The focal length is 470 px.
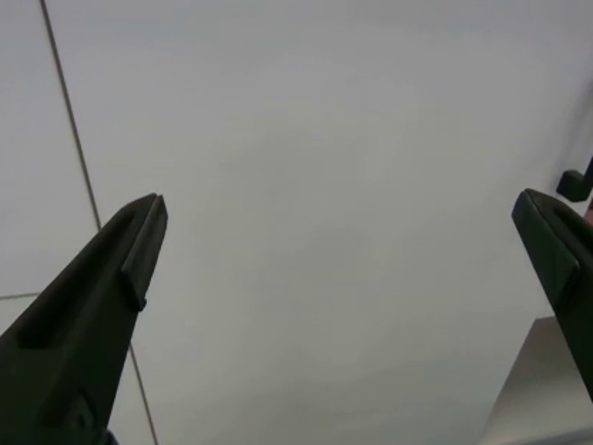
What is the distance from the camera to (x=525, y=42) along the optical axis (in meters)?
0.279

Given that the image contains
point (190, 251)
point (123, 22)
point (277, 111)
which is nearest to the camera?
point (123, 22)

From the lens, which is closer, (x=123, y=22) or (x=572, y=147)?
(x=123, y=22)

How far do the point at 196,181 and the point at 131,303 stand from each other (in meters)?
0.181

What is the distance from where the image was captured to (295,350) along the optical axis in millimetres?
386

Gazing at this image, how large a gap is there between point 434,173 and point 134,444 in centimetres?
34.0

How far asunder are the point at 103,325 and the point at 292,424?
398 mm

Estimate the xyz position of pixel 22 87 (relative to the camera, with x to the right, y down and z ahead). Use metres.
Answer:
(-0.134, -0.066, 0.234)

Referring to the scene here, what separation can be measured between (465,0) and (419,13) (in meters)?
0.027

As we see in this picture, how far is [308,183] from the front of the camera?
30.0cm

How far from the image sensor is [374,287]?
36.7cm

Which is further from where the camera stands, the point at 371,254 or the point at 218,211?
the point at 371,254

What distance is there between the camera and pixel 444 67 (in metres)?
0.277

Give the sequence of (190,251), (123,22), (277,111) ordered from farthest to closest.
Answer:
(190,251) → (277,111) → (123,22)

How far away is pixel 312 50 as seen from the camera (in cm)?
25.3

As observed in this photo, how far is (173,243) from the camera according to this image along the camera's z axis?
0.301m

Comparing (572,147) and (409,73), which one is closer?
(409,73)

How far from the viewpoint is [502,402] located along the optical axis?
684 mm

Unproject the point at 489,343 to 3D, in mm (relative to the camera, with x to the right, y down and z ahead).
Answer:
(193, 120, 455)

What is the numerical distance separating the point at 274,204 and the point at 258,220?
0.049 feet

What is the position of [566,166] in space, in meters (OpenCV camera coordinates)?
(0.204, -0.042, 0.345)

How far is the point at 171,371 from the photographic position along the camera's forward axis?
0.367 meters

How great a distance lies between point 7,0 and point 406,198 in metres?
0.248
